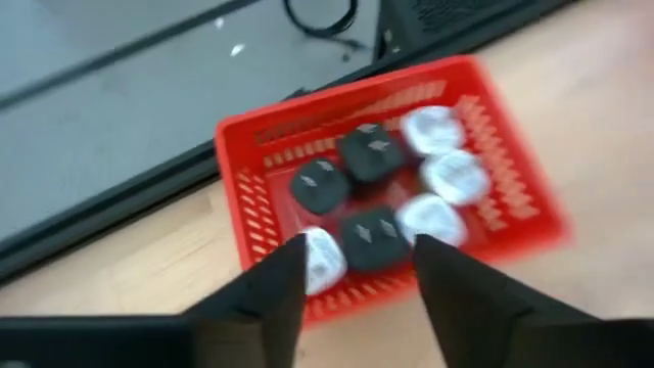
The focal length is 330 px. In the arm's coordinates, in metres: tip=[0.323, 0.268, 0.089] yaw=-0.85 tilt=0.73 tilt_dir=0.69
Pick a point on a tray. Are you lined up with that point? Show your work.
Tray: pixel (245, 194)
Spot straight below the gripper: (348, 269)
Error right in the picture ~ -0.053 m
Error up in the picture ~ 0.038 m
Picture right, in the arm's axes = (cos(yaw), sin(yaw)) = (cos(-0.85), sin(-0.85)) = (0.660, -0.751)
Picture up, in the arm's axes = (-sin(yaw), cos(yaw)) = (0.751, 0.660)
Move = error right * picture right + error up * picture up = -0.053 * (0.660, -0.751) + 0.038 * (0.751, 0.660) = (-0.006, 0.065) m
New position = tip + move = (0.323, 0.268) + (-0.006, 0.065) = (0.317, 0.333) m
Distance to move = sqrt((-0.006)**2 + 0.065**2) = 0.065 m
Lined up (within 0.02 m)? 0.065 >= 0.02, so no
